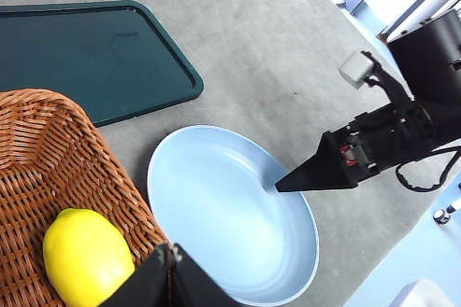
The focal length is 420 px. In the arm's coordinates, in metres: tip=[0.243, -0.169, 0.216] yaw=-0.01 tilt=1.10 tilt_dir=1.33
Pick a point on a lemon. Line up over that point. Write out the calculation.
Lemon: at (89, 258)
Going straight down, the gripper lands: below the image
Gap right in the image: about 0.006 m
Gap up in the image: about 0.068 m
Image right, in the arm's axes = (cos(yaw), sin(yaw)) = (cos(-0.01), sin(-0.01)) = (1.000, -0.010)
Image up, in the arm's axes = (-sin(yaw), cos(yaw)) = (0.010, 1.000)
Move = gap right * image right + gap up * image up = 0.006 * (1.000, -0.010) + 0.068 * (0.010, 1.000) = (0.007, 0.068) m
Goal = tip + move = (0.243, -0.169) + (0.007, 0.068) = (0.250, -0.101) m
Distance to move = sqrt(0.007^2 + 0.068^2) = 0.068 m
Lined up before the move (within 0.02 m)? 0.068 >= 0.02, so no
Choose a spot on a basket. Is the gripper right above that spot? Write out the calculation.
Basket: at (33, 126)
Going straight down, the gripper lands: below the image
Gap right in the image: about -0.049 m
Gap up in the image: about 0.184 m
Image right, in the arm's axes = (cos(yaw), sin(yaw)) = (cos(-0.01), sin(-0.01)) = (1.000, -0.010)
Image up, in the arm's axes = (-sin(yaw), cos(yaw)) = (0.010, 1.000)
Move = gap right * image right + gap up * image up = -0.049 * (1.000, -0.010) + 0.184 * (0.010, 1.000) = (-0.047, 0.184) m
Goal = tip + move = (0.243, -0.169) + (-0.047, 0.184) = (0.196, 0.015) m
Distance to move = sqrt((-0.047)^2 + 0.184^2) = 0.190 m
Lined up (within 0.02 m)? 0.190 >= 0.02, so no
